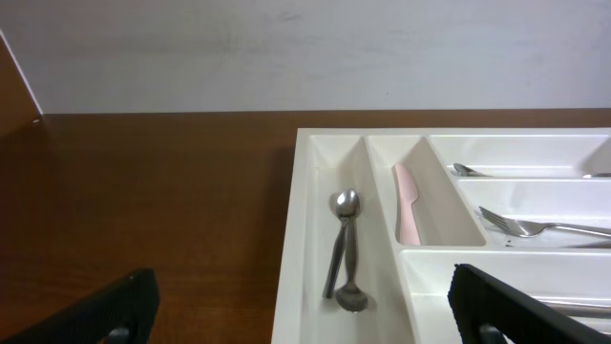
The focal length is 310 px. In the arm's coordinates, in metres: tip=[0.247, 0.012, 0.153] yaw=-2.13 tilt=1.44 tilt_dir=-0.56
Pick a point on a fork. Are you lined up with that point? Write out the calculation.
Fork: pixel (522, 228)
Where the gripper would land if it went straight down: below the picture
Offset right in the picture: about 0.230 m
Offset up in the picture: about 0.179 m
Picture right, in the arm's axes = (cos(yaw), sin(yaw)) = (cos(-2.13), sin(-2.13)) = (-0.531, -0.848)
Picture up, in the arm's axes = (-sin(yaw), cos(yaw)) = (0.848, -0.531)
Move = offset right * picture right + offset up * picture up = 0.230 * (-0.531, -0.848) + 0.179 * (0.848, -0.531) = (0.030, -0.290) m
New position = tip + move = (0.247, 0.012) + (0.030, -0.290) = (0.277, -0.278) m
Distance to move = sqrt(0.030^2 + (-0.290)^2) = 0.292 m
Lined up (within 0.02 m)? 0.292 >= 0.02, so no
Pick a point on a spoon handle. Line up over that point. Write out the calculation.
Spoon handle: pixel (340, 242)
Where the gripper would land if it went straight down: below the picture
Offset right in the picture: about 0.035 m
Offset up in the picture: about 0.169 m
Picture right, in the arm's axes = (cos(yaw), sin(yaw)) = (cos(-2.13), sin(-2.13)) = (-0.531, -0.848)
Picture up, in the arm's axes = (-sin(yaw), cos(yaw)) = (0.848, -0.531)
Move = offset right * picture right + offset up * picture up = 0.035 * (-0.531, -0.848) + 0.169 * (0.848, -0.531) = (0.125, -0.119) m
New position = tip + move = (0.247, 0.012) + (0.125, -0.119) = (0.372, -0.107) m
Distance to move = sqrt(0.125^2 + (-0.119)^2) = 0.173 m
Lined up before the move (within 0.02 m)? 0.173 >= 0.02, so no
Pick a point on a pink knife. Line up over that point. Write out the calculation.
Pink knife: pixel (408, 191)
Where the gripper would land if it went straight down: below the picture
Offset right in the picture: about 0.124 m
Offset up in the picture: about 0.246 m
Picture right, in the arm's axes = (cos(yaw), sin(yaw)) = (cos(-2.13), sin(-2.13)) = (-0.531, -0.848)
Picture up, in the arm's axes = (-sin(yaw), cos(yaw)) = (0.848, -0.531)
Move = offset right * picture right + offset up * picture up = 0.124 * (-0.531, -0.848) + 0.246 * (0.848, -0.531) = (0.143, -0.236) m
New position = tip + move = (0.247, 0.012) + (0.143, -0.236) = (0.390, -0.224) m
Distance to move = sqrt(0.143^2 + (-0.236)^2) = 0.276 m
Lined up before the move (within 0.02 m)? 0.276 >= 0.02, so no
